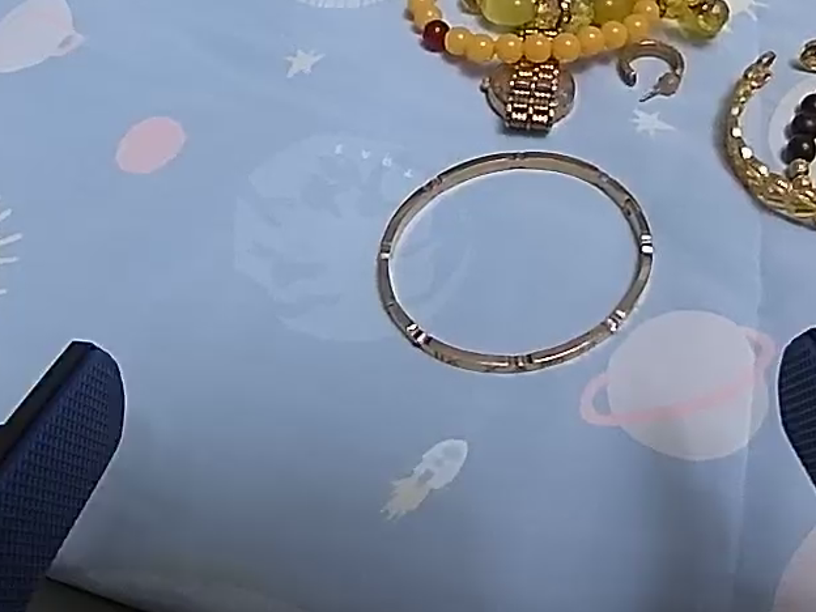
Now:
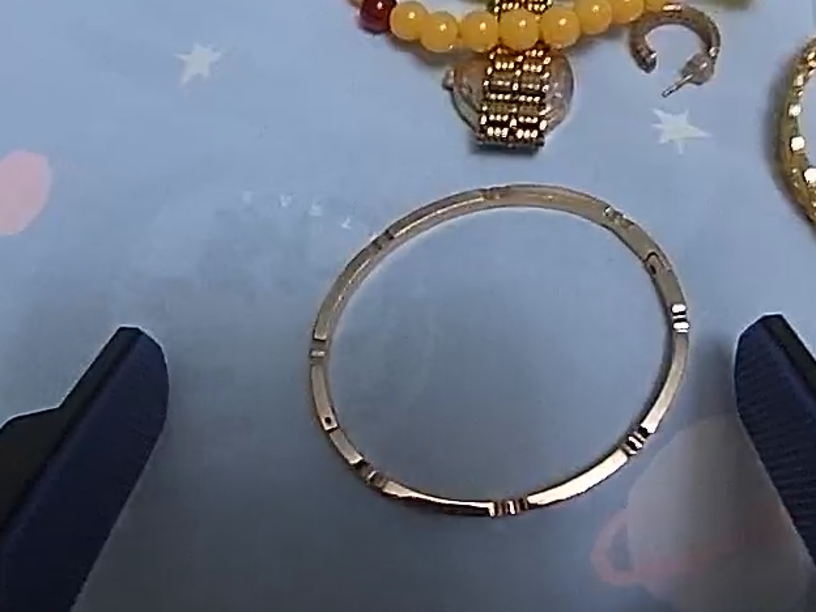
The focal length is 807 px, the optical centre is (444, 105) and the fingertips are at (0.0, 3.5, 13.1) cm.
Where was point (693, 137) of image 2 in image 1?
[661, 129]
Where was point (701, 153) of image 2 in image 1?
[667, 139]
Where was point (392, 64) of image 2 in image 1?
[445, 72]
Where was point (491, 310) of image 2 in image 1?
[512, 234]
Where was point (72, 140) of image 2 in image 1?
[199, 110]
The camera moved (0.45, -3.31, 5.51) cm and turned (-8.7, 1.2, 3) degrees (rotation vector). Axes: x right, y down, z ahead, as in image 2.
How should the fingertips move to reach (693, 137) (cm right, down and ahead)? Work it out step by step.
In image 1: (661, 129)
Lens distortion: small
Corrected for the turn = (661, 129) rotated by (8.7, -1.2, -3) degrees = (642, -5)
Parallax in y = -5 - 137 = -142 px
Pixels from centre = -5 - 105 = -110 px
Depth = (focal length * move down - pixels from centre * move ahead) / parallax = (807 * (-3.31) - (-110) * 5.51) / (-142) = (-2671.17 - (-606.1)) / (-142) = -2065.07 / (-142) = 14.5 cm
Right of the camera = (x - centre x) * depth / focal length = (693 - 444) * 14.5 / 807 = 4.5 cm
Down from the camera = (y - centre y) * depth / focal length = (137 - 105) * 14.5 / 807 = 0.6 cm
From the fingertips = (right, down, depth) - fingertips = (4.5, 0.6, 14.5) - (0.0, 3.5, 13.1) = (4.5, -2.9, 1.4) cm
Would closing now pinch that exact spot? no
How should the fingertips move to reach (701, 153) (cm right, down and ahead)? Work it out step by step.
In image 1: (667, 139)
Lens distortion: small
Corrected for the turn = (667, 139) rotated by (8.7, -1.2, -3) degrees = (648, 5)
Parallax in y = 5 - 153 = -148 px
Pixels from centre = 5 - 105 = -100 px
Depth = (focal length * move down - pixels from centre * move ahead) / parallax = (807 * (-3.31) - (-100) * 5.51) / (-148) = (-2671.17 - (-551)) / (-148) = -2120.17 / (-148) = 14.3 cm
Right of the camera: about 4.7 cm
Down from the camera: about 0.9 cm
From the fingertips = (right, down, depth) - fingertips = (4.7, 0.9, 14.3) - (0.0, 3.5, 13.1) = (4.7, -2.6, 1.2) cm
Would closing now pinch that exact spot? no
